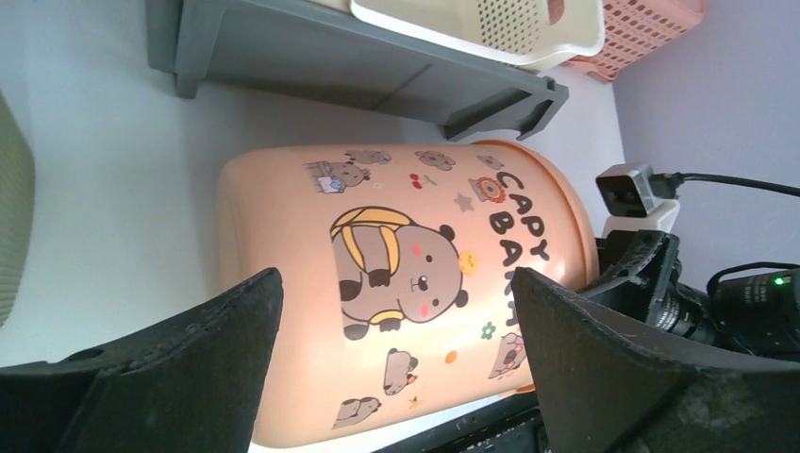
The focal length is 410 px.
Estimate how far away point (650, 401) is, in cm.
6.8
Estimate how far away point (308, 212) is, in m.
0.22
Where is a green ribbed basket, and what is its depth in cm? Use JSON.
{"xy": [15, 151], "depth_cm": 28.2}
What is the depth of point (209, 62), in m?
0.34
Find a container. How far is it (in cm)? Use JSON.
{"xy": [395, 228], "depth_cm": 23.4}
